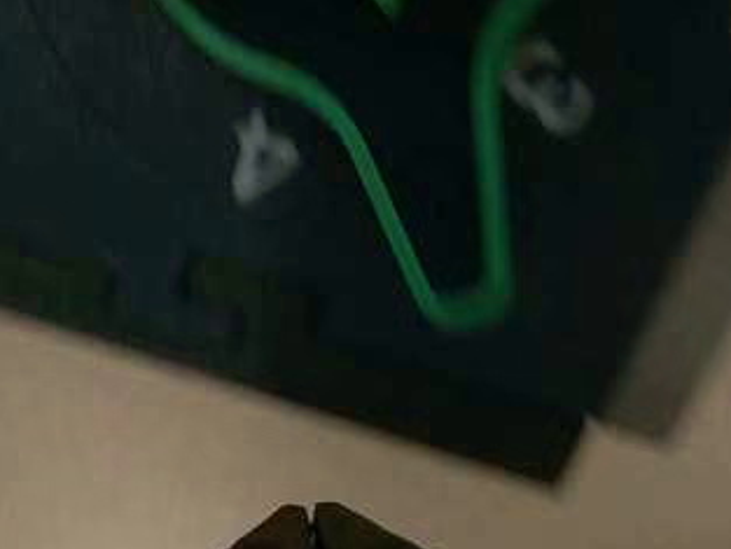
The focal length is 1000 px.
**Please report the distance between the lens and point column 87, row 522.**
About 23.2 cm

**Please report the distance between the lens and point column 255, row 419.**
About 22.4 cm

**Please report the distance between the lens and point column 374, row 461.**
About 22.7 cm

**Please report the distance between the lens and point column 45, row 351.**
About 22.0 cm

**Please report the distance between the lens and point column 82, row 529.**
About 23.3 cm

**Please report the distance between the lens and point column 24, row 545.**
About 23.4 cm

